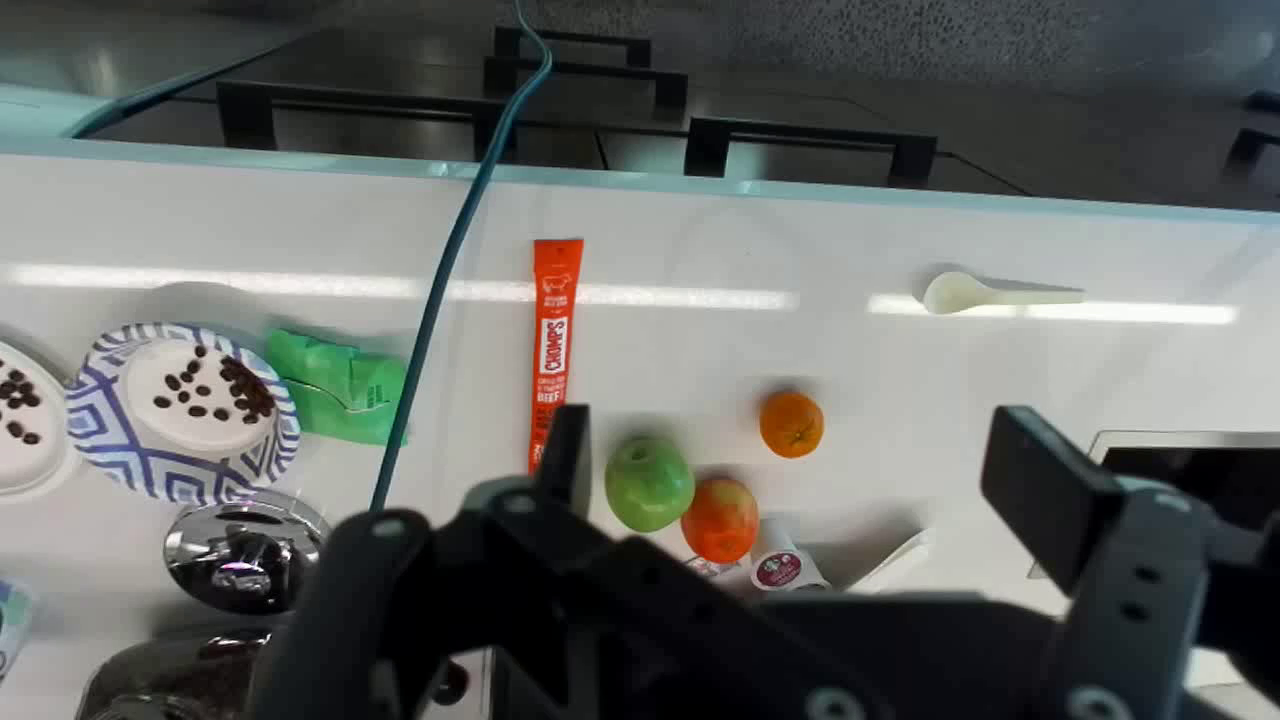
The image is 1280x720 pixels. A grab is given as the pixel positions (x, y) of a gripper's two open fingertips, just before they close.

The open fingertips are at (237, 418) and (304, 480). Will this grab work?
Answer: Yes

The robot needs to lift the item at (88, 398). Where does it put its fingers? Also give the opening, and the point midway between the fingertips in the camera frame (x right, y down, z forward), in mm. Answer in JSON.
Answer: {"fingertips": [[254, 428], [307, 455]], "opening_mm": 43, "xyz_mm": [-274, 60, 552]}

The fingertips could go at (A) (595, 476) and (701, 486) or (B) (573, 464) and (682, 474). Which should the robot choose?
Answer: A

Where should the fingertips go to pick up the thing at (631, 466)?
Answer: [[599, 486], [697, 480]]

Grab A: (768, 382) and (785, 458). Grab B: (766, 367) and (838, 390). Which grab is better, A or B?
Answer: A

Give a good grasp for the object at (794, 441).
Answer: [[749, 437], [827, 397]]

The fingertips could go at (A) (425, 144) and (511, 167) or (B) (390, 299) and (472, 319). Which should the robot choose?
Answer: B

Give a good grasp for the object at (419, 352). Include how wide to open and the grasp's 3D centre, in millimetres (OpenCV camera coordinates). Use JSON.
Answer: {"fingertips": [[410, 300], [454, 314]], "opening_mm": 30, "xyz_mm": [-142, -37, 491]}

